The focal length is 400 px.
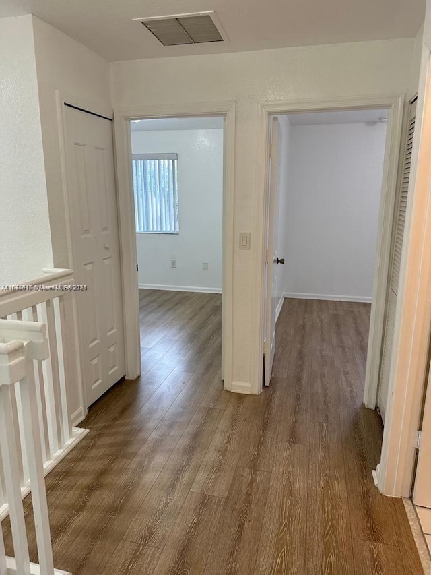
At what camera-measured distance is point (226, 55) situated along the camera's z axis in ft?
8.44

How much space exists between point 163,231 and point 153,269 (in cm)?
66

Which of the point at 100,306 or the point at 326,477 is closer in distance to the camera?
the point at 326,477

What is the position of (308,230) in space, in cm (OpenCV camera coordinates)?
(136, -83, 580)

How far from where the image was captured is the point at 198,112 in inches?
106

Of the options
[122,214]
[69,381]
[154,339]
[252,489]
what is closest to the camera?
[252,489]

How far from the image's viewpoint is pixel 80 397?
2625 millimetres

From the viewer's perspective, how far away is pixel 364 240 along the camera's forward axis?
563 cm

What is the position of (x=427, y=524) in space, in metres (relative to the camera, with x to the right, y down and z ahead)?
(0.98, 1.09, 1.83)

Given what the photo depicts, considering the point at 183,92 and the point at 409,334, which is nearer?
the point at 409,334

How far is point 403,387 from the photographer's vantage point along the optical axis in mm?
1880

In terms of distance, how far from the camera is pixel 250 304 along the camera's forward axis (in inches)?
114

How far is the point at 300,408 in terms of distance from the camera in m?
2.83

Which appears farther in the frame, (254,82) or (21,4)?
(254,82)

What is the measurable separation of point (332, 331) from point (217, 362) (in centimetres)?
158

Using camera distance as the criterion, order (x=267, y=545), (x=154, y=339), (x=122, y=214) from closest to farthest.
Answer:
1. (x=267, y=545)
2. (x=122, y=214)
3. (x=154, y=339)

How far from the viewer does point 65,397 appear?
7.82 feet

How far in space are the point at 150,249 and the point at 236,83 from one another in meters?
4.06

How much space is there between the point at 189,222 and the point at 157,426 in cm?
404

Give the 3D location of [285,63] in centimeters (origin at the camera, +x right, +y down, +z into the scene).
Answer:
(44, -142, 251)

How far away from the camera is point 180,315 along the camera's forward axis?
198 inches

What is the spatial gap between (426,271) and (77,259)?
1.97 meters

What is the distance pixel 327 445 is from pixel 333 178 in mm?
4144
